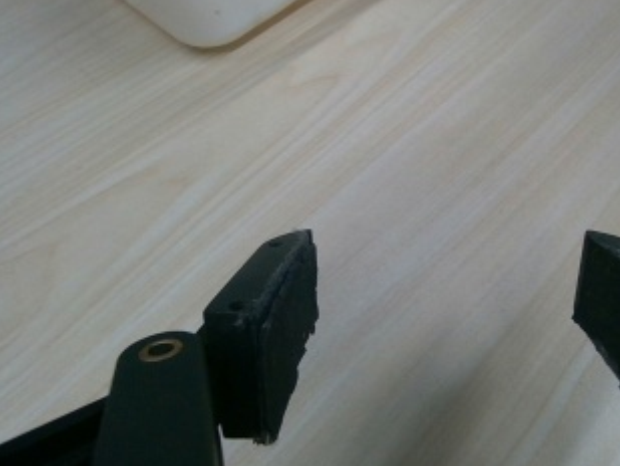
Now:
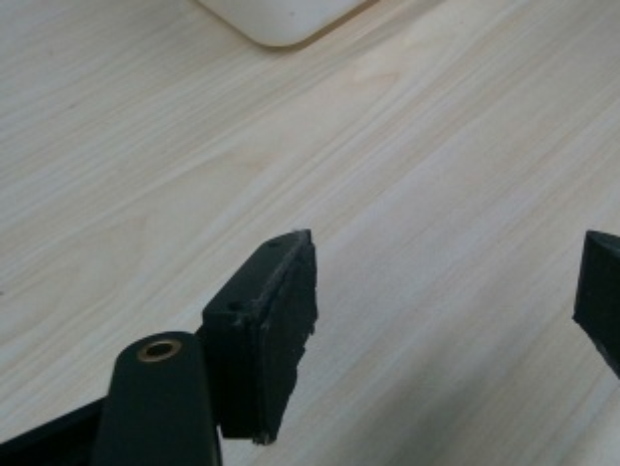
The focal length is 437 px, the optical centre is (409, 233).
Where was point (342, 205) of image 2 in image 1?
[273, 224]
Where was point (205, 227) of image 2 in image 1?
[123, 253]
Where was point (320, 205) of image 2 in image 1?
[250, 225]
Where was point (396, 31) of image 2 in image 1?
[336, 28]
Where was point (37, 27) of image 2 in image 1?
out of view
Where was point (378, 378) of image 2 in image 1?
[308, 417]
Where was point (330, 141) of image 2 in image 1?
[262, 152]
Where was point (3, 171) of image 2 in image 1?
out of view
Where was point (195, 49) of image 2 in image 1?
[117, 50]
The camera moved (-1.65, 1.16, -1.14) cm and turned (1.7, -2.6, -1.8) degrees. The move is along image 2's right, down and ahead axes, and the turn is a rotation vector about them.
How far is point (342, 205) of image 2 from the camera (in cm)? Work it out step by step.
Same point in image 1: (273, 224)
Lens distortion: small
Corrected for the turn = (273, 224) rotated by (-1.7, 2.6, 1.8) degrees = (295, 233)
Shift in x = 295 − 342 = -47 px
Pixels from centre = 295 − 409 = -114 px
Depth = (focal length × move right − pixels from centre × move ahead) / shift = (437 × (-1.65) − (-114) × (-1.14)) / (-47) = (-721.05 − 129.96) / (-47) = -851.01 / (-47) = 18.1 cm
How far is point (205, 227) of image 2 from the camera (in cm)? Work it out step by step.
Same point in image 1: (123, 253)
Lens distortion: small
Corrected for the turn = (123, 253) rotated by (-1.7, 2.6, 1.8) degrees = (149, 257)
Shift in x = 149 − 205 = -56 px
Pixels from centre = 149 − 409 = -260 px
Depth = (focal length × move right − pixels from centre × move ahead) / shift = (437 × (-1.65) − (-260) × (-1.14)) / (-56) = (-721.05 − 296.4) / (-56) = -1017.45 / (-56) = 18.2 cm
